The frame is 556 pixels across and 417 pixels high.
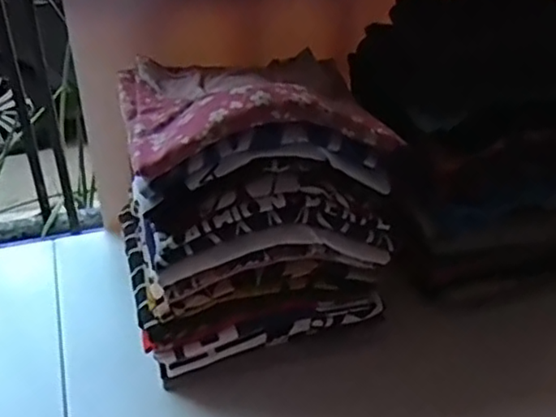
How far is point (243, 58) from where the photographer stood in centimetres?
74.5

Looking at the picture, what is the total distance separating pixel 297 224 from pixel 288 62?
0.22 meters

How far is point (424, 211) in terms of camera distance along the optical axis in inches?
27.01

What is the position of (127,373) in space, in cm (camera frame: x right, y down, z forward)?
(-15.3, 16.8, 65.0)

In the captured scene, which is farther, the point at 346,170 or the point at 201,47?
the point at 201,47

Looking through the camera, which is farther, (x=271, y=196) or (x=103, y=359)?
(x=103, y=359)

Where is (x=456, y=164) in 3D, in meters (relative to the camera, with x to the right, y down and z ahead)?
(0.184, -0.046, 0.641)

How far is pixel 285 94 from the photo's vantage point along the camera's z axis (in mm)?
513

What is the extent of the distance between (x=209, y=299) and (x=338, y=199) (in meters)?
0.15

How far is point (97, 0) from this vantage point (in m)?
0.65

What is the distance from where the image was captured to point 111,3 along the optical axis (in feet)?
2.17

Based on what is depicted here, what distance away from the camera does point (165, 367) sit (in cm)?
62.1

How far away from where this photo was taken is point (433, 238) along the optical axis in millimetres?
697

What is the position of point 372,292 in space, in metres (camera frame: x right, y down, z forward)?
(0.102, 0.090, 0.670)

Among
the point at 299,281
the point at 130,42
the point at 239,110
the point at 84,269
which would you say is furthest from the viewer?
the point at 84,269

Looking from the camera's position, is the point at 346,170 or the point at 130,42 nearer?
the point at 346,170

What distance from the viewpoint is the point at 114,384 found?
64.0cm

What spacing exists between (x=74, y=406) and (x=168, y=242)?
0.21m

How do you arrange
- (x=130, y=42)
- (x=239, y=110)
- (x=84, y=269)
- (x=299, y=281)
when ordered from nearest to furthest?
(x=239, y=110) → (x=299, y=281) → (x=130, y=42) → (x=84, y=269)

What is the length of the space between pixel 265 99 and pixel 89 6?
26.0cm

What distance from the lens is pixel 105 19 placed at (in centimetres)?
66.2

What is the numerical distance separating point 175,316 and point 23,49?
119.2 cm

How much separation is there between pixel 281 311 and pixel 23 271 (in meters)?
0.38
